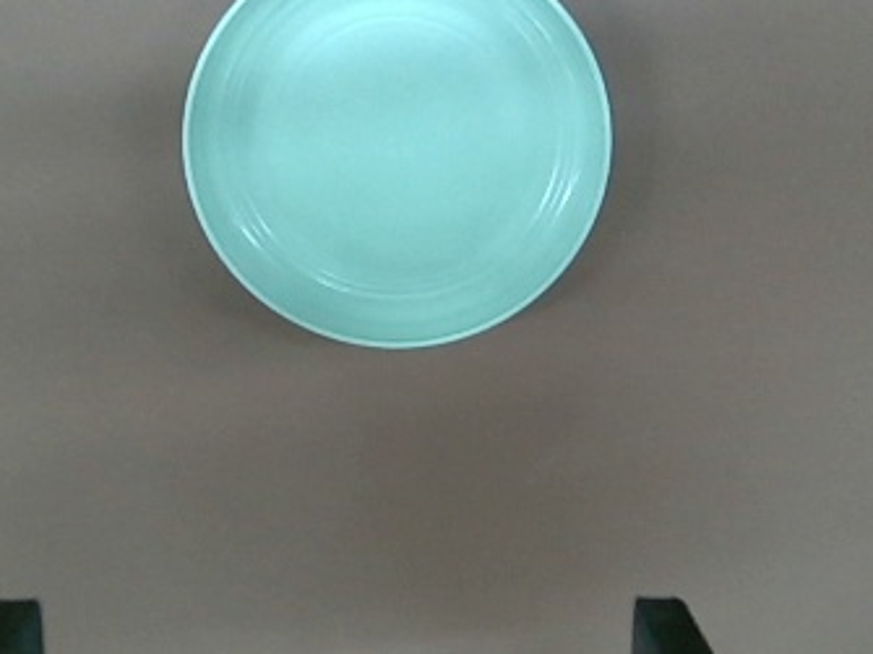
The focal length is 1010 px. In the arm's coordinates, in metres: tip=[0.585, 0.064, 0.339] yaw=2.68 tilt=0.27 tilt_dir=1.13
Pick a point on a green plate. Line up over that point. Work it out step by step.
Green plate: pixel (400, 118)
Going straight down, the gripper lands at: (375, 121)
Gap right in the picture: about 0.012 m
Gap up in the picture: about 0.001 m
Picture right, in the arm's axes = (cos(yaw), sin(yaw)) = (cos(2.68), sin(2.68)) = (-0.895, 0.445)
Picture up, in the arm's axes = (-sin(yaw), cos(yaw)) = (-0.445, -0.895)
Move = gap right * picture right + gap up * picture up = 0.012 * (-0.895, 0.445) + 0.001 * (-0.445, -0.895) = (-0.011, 0.004) m
Target = tip + move = (0.585, 0.064) + (-0.011, 0.004) = (0.574, 0.068) m
Length of the move = sqrt((-0.011)^2 + 0.004^2) = 0.012 m
Lined up before moving (within 0.02 m)? 0.012 < 0.02, so yes
